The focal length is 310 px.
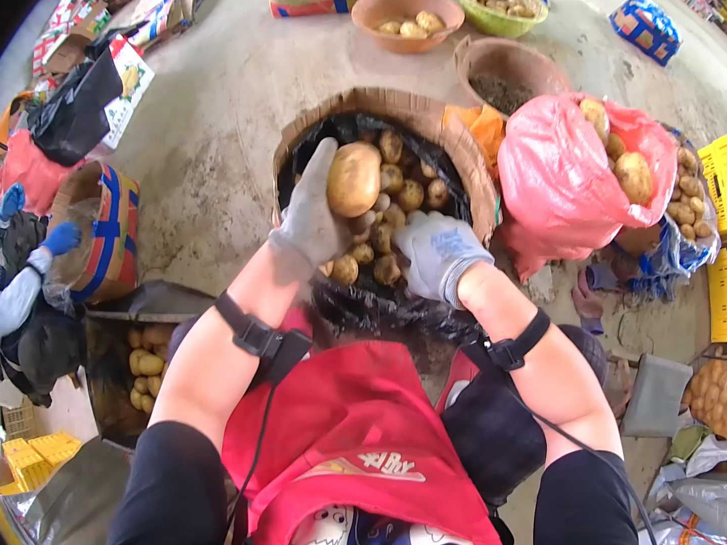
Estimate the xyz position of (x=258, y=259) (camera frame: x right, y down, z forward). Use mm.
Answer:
(-113, -15, 319)

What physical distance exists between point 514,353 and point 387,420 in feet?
0.774

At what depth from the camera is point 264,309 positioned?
0.315 m

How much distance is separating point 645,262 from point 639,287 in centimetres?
16.5

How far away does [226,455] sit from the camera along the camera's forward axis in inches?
14.17

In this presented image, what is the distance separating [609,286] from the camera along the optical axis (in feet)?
2.352

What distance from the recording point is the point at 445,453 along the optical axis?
38.1 centimetres

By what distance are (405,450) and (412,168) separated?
678 mm

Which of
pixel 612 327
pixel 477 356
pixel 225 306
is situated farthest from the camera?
pixel 612 327

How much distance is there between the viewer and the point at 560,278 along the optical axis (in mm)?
770

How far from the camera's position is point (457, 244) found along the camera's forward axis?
1.080ft

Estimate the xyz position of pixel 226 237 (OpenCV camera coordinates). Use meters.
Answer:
(-0.417, -0.110, 0.868)

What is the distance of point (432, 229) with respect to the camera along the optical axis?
13.45 inches

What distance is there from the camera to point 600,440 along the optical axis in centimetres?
20.7

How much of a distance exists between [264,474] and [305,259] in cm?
31.6

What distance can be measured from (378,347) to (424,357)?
0.683 ft

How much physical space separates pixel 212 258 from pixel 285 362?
658mm

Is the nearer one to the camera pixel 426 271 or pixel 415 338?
pixel 426 271

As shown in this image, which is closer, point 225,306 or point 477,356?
point 225,306

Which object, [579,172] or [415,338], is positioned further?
[415,338]

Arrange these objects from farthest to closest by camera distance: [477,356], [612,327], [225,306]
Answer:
[612,327] → [477,356] → [225,306]

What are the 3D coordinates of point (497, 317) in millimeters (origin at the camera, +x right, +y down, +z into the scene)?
(137, 46, 295)

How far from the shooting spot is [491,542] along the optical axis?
16.1cm
